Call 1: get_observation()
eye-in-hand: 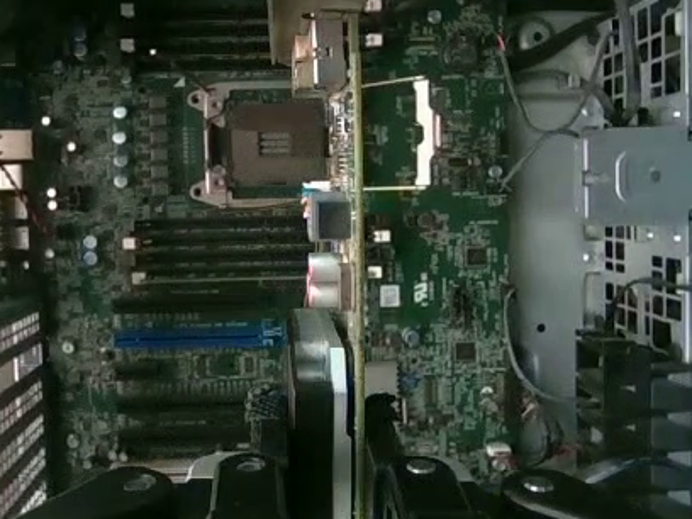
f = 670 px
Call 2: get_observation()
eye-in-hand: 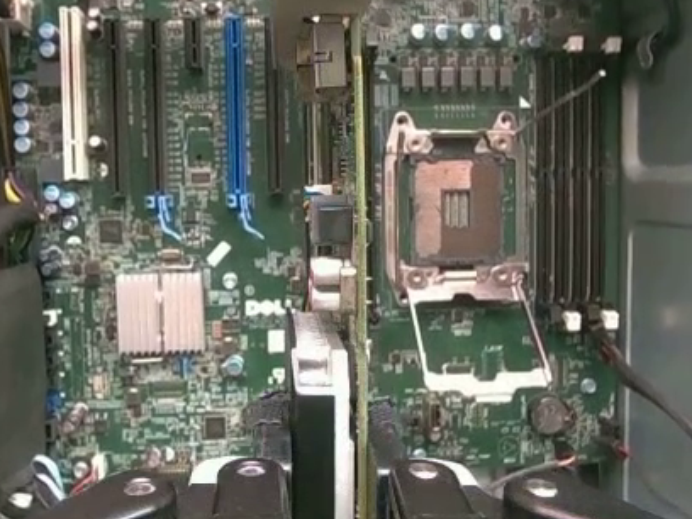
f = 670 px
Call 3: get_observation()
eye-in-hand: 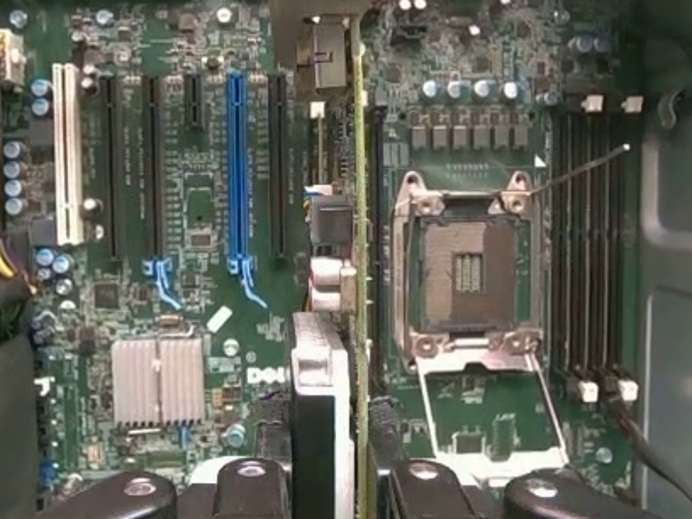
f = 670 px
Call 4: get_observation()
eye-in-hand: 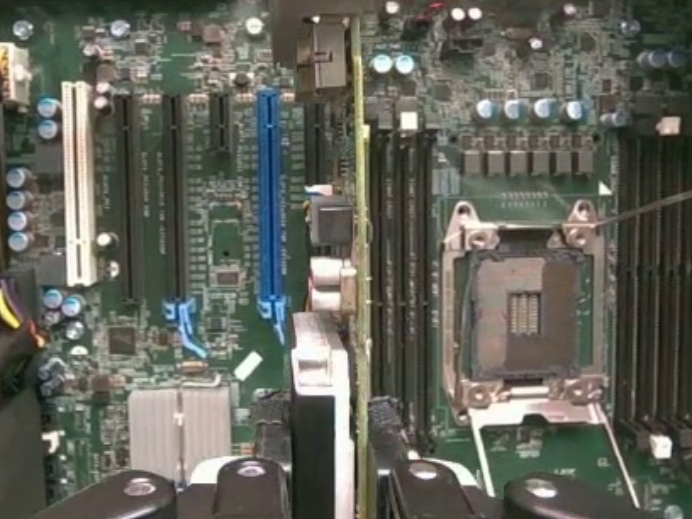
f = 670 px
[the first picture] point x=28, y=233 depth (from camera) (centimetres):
37.7
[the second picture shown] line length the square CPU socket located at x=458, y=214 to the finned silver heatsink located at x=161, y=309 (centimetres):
16.5
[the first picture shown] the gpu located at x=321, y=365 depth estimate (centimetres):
13.8
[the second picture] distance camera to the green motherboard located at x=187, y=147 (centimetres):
34.0
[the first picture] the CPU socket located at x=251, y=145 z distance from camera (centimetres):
39.7
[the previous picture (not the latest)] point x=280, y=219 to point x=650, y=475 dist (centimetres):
23.3
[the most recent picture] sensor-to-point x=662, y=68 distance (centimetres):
31.3
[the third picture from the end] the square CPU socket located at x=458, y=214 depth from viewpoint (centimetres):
36.3
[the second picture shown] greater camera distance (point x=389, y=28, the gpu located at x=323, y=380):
point x=389, y=28
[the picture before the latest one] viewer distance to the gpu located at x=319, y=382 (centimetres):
13.3
